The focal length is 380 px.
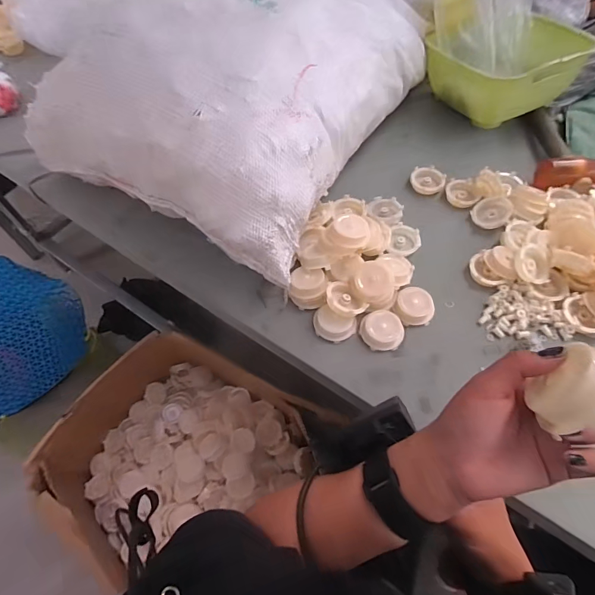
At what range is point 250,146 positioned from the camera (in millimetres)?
448

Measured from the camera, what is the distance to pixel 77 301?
83.2 centimetres

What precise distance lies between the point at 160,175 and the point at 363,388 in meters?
0.374

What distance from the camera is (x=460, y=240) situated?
0.634 m

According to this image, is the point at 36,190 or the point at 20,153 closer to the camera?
the point at 36,190

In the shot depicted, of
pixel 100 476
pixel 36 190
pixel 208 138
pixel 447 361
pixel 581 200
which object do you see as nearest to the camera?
pixel 208 138

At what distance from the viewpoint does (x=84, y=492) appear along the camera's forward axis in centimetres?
87.0

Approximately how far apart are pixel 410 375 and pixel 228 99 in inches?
15.97

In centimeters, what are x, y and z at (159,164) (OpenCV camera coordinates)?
(-17.1, -16.4, 46.7)

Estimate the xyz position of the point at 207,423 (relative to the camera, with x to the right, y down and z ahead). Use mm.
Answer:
(-212, 297, 886)

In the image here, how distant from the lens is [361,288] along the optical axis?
1.676 feet

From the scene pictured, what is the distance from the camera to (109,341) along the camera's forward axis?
1.218 m

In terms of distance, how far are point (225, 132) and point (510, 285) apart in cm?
43.8

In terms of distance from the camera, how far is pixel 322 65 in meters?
0.497

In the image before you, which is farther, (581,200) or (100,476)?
(100,476)

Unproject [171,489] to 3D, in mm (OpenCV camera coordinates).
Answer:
(-281, 426, 838)

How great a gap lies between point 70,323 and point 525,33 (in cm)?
108.9

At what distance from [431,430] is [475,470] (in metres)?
0.036

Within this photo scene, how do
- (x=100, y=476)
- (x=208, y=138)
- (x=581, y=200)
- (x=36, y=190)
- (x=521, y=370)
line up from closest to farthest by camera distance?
(x=521, y=370) < (x=208, y=138) < (x=581, y=200) < (x=36, y=190) < (x=100, y=476)

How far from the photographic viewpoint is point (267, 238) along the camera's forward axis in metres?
0.468

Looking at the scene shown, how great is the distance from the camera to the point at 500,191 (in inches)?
24.09

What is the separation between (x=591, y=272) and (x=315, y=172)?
401 mm

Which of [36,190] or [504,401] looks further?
[36,190]
